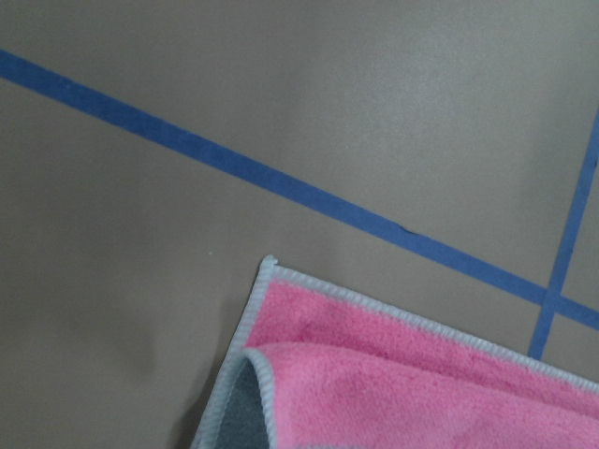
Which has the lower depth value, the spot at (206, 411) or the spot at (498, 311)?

the spot at (206, 411)

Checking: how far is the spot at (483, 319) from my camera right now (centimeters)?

22.8 cm

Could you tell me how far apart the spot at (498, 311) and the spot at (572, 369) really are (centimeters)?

6.2 cm

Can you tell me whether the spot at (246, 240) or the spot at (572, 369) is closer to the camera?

the spot at (246, 240)

